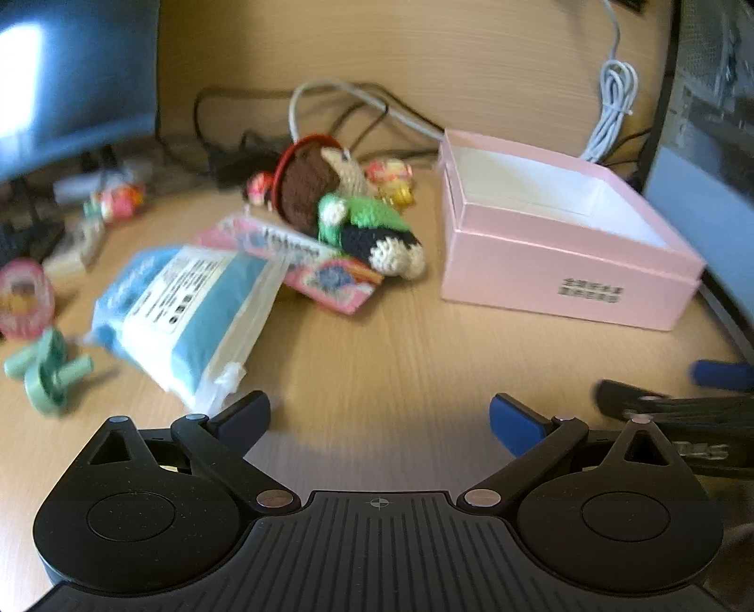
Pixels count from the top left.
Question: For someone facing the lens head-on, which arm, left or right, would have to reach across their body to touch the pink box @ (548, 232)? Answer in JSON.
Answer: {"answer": "right"}

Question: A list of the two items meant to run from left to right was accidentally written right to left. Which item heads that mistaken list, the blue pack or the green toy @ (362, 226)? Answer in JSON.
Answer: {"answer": "the green toy"}

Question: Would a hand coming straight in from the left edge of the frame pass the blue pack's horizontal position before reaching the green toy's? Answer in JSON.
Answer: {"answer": "yes"}

